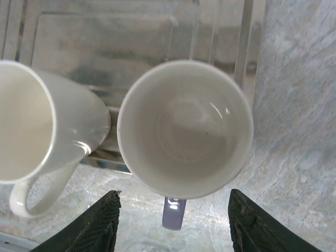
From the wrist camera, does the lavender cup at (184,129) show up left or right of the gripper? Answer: right
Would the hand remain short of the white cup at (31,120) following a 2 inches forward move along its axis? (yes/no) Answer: Yes
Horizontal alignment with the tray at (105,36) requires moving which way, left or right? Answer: left
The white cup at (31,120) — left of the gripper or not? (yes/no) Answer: Yes
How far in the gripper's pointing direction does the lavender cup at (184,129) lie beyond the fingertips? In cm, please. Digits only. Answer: 12.2
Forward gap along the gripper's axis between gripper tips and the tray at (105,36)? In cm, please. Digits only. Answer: 18.4
